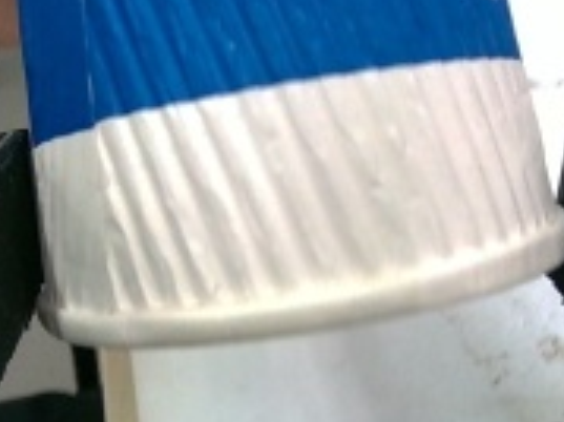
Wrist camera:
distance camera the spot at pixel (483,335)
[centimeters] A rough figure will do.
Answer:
I'd estimate 30 centimetres.
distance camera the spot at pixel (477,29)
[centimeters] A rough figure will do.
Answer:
I'd estimate 9 centimetres.
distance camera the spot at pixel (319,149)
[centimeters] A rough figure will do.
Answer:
I'd estimate 9 centimetres.
